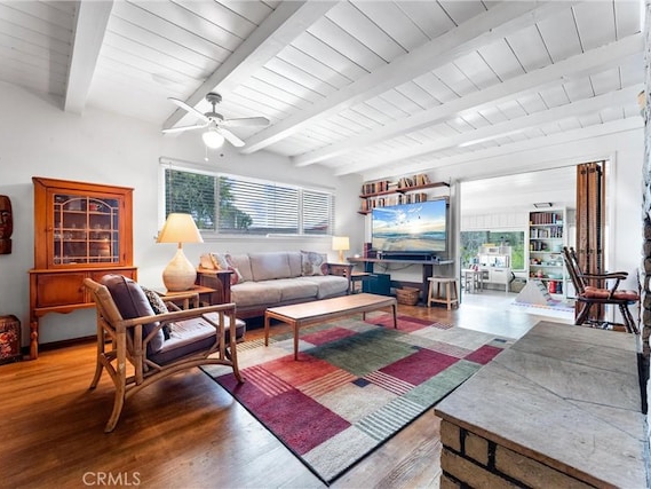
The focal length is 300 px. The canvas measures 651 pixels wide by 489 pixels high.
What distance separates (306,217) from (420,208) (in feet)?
6.65

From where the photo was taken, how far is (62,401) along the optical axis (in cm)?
199

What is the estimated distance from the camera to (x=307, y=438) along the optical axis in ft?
5.36

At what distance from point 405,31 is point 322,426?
261 centimetres

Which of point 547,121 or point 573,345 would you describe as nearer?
point 573,345

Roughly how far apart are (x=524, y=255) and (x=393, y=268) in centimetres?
416

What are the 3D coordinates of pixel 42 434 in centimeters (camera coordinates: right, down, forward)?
(-154, 104, 165)

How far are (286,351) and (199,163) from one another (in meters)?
2.80

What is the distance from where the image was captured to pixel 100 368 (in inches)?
84.1

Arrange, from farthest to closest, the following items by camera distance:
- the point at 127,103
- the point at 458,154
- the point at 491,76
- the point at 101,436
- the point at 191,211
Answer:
the point at 458,154 > the point at 191,211 > the point at 127,103 > the point at 491,76 > the point at 101,436

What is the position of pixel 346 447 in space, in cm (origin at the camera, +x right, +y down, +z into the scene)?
(10, 104, 156)

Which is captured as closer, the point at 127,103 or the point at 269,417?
the point at 269,417

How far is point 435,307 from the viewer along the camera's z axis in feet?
16.5

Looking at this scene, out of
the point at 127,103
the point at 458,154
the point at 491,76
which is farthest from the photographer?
the point at 458,154

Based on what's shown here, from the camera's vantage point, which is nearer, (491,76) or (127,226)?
(491,76)

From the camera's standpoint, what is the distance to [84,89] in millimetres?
2676

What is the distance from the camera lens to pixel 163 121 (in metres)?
3.68

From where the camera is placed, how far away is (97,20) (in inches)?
72.5

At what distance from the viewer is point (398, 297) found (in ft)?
17.9

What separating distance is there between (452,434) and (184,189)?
407 cm

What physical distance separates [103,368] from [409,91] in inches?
140

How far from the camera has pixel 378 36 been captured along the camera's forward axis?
217 centimetres

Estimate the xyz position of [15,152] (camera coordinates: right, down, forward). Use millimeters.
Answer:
(-2985, -881, 2901)
